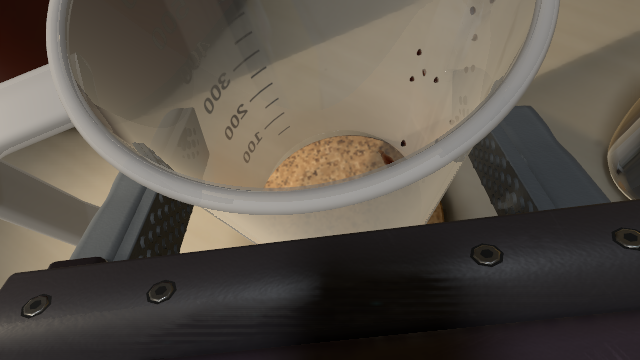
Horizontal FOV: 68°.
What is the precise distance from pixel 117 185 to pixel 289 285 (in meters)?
0.074

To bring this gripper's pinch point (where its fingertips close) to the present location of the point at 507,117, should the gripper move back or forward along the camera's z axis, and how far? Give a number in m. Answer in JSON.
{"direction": "back", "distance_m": 0.039}

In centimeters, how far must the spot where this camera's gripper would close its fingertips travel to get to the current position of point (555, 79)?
17.1

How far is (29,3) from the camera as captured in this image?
0.667 feet

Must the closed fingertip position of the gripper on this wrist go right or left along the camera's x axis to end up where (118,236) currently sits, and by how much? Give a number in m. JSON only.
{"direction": "left", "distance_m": 0.047}

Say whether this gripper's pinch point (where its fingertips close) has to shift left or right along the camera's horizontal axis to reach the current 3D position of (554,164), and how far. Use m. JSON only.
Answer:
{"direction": "right", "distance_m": 0.051}

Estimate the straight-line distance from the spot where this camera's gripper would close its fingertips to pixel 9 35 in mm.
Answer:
156

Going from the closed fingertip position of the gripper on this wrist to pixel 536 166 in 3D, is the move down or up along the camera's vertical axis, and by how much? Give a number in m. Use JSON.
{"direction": "down", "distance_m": 0.020}

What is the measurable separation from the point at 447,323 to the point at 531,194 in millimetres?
48

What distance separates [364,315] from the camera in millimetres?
65

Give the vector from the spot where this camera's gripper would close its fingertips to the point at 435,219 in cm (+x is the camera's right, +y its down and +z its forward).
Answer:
(5.7, 4.3, 7.7)

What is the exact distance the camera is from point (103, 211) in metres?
0.116

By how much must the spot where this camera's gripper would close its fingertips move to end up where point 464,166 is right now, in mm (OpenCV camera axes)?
(76, 15, 92)

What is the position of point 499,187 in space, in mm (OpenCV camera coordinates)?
(45, 2, 118)

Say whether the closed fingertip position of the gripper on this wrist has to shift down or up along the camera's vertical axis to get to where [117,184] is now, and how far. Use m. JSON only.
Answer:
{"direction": "down", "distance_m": 0.024}

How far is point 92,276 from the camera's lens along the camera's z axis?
7.9cm

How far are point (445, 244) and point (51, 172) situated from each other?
0.284 m

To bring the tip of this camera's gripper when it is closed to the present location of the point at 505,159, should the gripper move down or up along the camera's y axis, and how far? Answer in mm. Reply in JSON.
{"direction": "down", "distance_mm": 18}

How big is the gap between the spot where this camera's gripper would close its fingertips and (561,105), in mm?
165

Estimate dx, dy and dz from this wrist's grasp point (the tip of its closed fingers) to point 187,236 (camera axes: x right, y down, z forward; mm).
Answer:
(-75, 54, 99)
